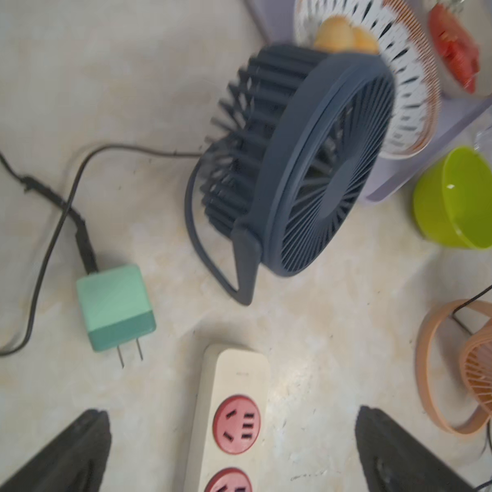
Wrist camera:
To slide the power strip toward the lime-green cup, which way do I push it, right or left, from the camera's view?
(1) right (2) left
(1)
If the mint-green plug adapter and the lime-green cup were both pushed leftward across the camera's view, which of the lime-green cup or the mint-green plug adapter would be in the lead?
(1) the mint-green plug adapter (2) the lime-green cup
(1)
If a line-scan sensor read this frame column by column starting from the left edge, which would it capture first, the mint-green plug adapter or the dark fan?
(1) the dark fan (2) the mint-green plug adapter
(2)
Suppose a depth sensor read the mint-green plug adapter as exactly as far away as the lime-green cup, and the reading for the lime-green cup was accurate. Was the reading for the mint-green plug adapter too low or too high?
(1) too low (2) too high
(2)
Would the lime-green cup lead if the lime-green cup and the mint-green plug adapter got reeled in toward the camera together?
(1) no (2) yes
(1)
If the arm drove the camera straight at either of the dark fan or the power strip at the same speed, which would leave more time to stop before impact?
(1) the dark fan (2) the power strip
(2)
